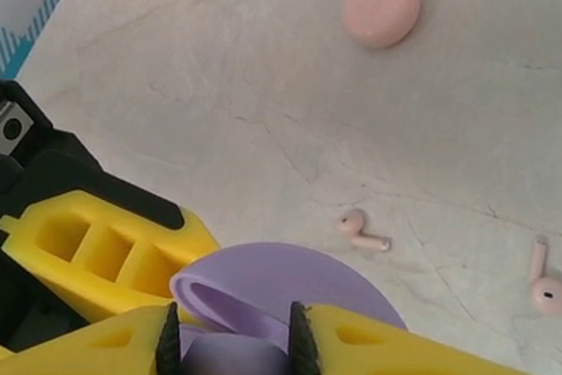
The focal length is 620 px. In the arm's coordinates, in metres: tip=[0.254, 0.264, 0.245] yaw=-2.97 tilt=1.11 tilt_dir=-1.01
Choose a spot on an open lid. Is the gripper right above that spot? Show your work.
Open lid: pixel (281, 288)
Spot straight below the gripper: (233, 336)
Offset right in the picture ≈ 0.004 m
Offset up in the picture ≈ 0.009 m
Picture right, in the arm's axes = (cos(yaw), sin(yaw)) = (cos(-2.97), sin(-2.97)) = (-0.985, -0.171)
Picture up, in the arm's axes = (-sin(yaw), cos(yaw)) = (0.171, -0.985)
Move = offset right · picture right + offset up · picture up = 0.004 · (-0.985, -0.171) + 0.009 · (0.171, -0.985) = (-0.002, -0.010) m
Goal = tip + move = (0.254, 0.264) + (-0.002, -0.010) = (0.252, 0.254) m
Length of the move = √((-0.002)² + (-0.010)²) = 0.010 m
Lined up (within 0.02 m)? 0.010 < 0.02, so yes
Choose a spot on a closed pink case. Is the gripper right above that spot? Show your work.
Closed pink case: pixel (381, 10)
Spot straight below the gripper: (233, 336)
Offset right in the picture ≈ -0.046 m (measured in the arm's xy plane; from this camera angle, the point appears right of the landing spot)
Offset up in the picture ≈ 0.219 m
Picture right, in the arm's axes = (cos(yaw), sin(yaw)) = (cos(-2.97), sin(-2.97)) = (-0.985, -0.171)
Picture up, in the arm's axes = (-sin(yaw), cos(yaw)) = (0.171, -0.985)
Move = offset right · picture right + offset up · picture up = -0.046 · (-0.985, -0.171) + 0.219 · (0.171, -0.985) = (0.083, -0.208) m
Goal = tip + move = (0.254, 0.264) + (0.083, -0.208) = (0.337, 0.056) m
Length of the move = √(0.083² + (-0.208)²) = 0.224 m
Lined up (within 0.02 m)? 0.224 ≥ 0.02, so no
